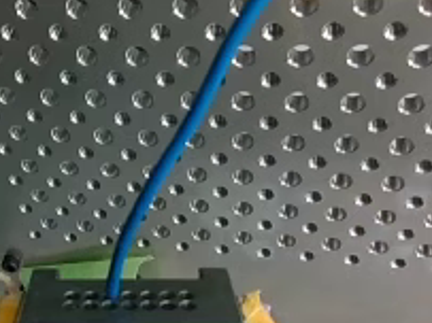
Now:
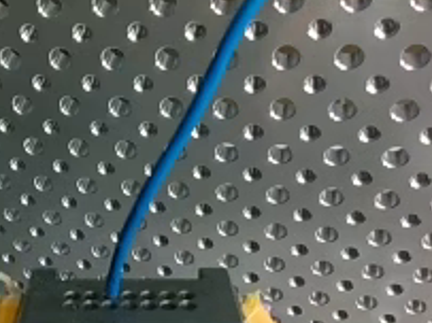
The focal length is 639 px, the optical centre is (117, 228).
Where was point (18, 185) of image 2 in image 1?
[13, 60]
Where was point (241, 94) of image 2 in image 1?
out of view
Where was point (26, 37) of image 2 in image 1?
out of view
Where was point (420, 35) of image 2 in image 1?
out of view
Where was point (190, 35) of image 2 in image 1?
out of view
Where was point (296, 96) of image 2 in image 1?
out of view
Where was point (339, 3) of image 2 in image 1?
out of view
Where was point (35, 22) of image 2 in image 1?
out of view
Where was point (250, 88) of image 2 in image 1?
out of view
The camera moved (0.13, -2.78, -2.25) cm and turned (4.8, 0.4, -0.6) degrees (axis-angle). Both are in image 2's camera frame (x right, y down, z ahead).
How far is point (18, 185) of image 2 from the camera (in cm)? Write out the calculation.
Same point in image 1: (13, 60)
Lens distortion: small
With the camera's turn undone = (13, 60) rotated by (-4.8, -0.4, 0.6) degrees = (12, 115)
Shift in y = 115 − 185 = -70 px
Pixels from centre = 115 − 228 = -113 px
Depth = (focal length × move down − pixels from centre × move ahead) / shift = (639 × (-2.78) − (-113) × (-2.25)) / (-70) = (-1776.42 − 254.25) / (-70) = -2030.67 / (-70) = 29.0 cm
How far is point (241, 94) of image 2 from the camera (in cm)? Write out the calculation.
Same point in image 1: out of view, so can't triangulate
Depth ≈ 23.0 cm
